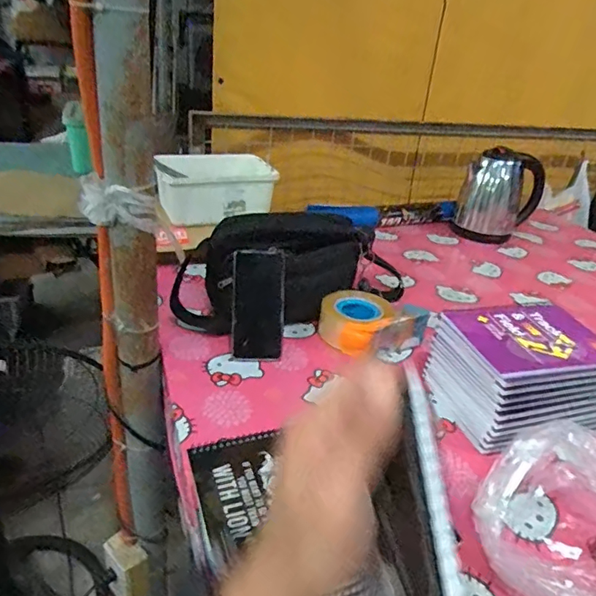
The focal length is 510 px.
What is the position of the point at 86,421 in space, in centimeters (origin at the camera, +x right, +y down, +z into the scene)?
(-36.7, 21.3, 88.3)

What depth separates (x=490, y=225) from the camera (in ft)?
4.221

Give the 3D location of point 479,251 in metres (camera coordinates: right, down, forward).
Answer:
(0.443, -0.113, 1.242)

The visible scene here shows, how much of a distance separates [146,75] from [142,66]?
15mm

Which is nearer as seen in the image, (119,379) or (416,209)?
(119,379)

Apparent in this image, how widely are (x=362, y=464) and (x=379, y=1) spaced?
1.396 meters

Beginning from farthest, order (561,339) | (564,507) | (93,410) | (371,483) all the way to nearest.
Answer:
1. (93,410)
2. (561,339)
3. (564,507)
4. (371,483)

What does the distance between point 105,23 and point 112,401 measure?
1.644 feet

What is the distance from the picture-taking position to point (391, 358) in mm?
818

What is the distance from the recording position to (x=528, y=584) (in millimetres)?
459

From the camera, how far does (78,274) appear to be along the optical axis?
1.655 m

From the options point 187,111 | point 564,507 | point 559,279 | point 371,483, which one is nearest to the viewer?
point 371,483

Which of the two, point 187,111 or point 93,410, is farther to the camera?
point 187,111

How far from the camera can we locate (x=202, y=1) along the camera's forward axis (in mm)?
1162

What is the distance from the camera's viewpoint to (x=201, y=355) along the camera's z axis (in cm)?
76.9

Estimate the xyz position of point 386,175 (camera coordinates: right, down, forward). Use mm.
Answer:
(248, -344, 1433)

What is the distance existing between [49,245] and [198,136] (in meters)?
0.576

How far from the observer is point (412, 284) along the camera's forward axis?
3.400 ft

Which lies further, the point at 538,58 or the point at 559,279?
the point at 538,58

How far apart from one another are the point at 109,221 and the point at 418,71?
1.099 m

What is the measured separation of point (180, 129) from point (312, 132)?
32.6cm

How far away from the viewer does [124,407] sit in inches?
29.55

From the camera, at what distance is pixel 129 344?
69.4cm
